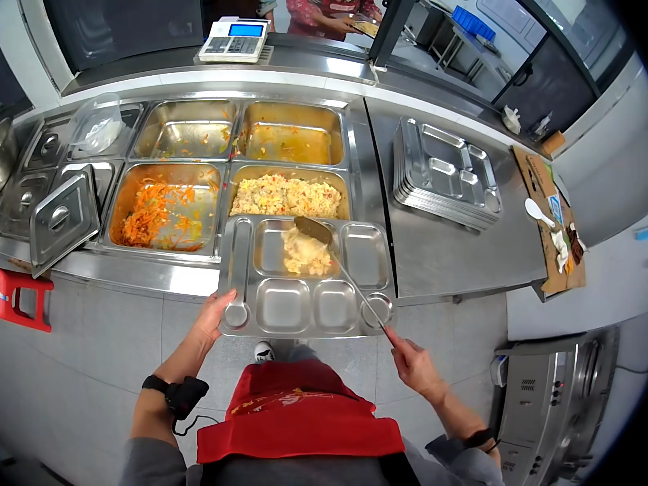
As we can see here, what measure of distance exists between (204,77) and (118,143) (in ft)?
1.258

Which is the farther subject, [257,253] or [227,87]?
[227,87]

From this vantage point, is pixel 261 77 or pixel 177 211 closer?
pixel 177 211

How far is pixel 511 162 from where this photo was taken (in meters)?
1.277

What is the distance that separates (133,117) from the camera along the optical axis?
0.608 metres

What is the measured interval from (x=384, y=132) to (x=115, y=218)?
0.879m

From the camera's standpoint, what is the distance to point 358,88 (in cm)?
78.0

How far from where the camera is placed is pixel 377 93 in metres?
0.784

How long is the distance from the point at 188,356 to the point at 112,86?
3.529 ft

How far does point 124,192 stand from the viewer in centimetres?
54.5

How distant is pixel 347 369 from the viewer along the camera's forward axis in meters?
1.360

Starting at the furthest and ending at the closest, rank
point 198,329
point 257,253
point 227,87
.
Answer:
point 227,87
point 257,253
point 198,329

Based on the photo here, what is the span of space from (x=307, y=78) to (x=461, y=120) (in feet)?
2.396

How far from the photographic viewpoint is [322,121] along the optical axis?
2.531 feet

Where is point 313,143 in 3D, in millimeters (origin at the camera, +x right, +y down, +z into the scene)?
(-33, -340, 803)

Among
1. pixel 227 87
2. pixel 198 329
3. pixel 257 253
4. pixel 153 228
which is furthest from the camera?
pixel 227 87

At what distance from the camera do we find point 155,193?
0.619m

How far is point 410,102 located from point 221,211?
79.1 cm

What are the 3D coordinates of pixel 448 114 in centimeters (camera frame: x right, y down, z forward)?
(55.6, -53.9, 87.6)

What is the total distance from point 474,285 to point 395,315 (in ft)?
1.159

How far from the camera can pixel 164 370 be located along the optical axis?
1.006ft

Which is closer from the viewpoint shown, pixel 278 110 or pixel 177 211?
pixel 177 211

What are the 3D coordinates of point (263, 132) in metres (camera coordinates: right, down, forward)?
(-0.201, -0.376, 0.769)
